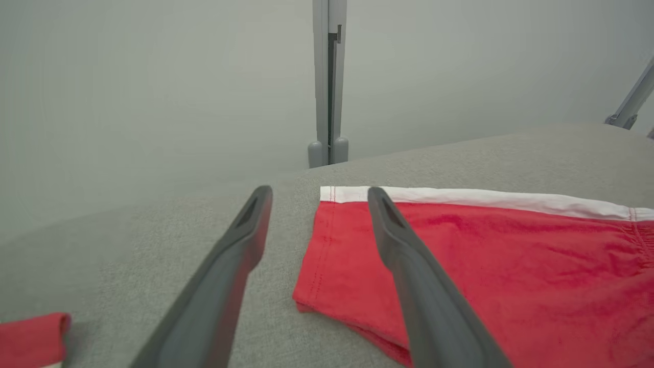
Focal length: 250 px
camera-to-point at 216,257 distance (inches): 2.7
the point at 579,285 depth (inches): 7.0
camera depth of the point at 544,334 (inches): 6.1
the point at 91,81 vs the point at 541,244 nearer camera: point at 541,244
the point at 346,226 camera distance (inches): 9.8
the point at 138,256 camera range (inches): 9.6
